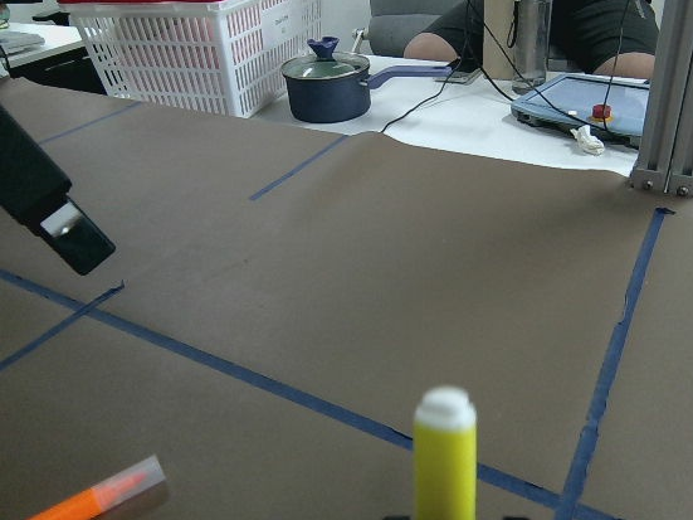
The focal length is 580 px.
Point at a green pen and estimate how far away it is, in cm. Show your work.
Pixel: (445, 479)
Opposite edges: (414, 463), (476, 463)
Apparent span = 476 - 414 = 62 px
True span ≈ 1.5 cm
Distance = focal length × true span / apparent span = 580 × 1.5 / 62 = 14.0 cm
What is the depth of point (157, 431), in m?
0.376
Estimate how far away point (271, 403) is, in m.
0.392
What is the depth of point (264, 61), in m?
1.134
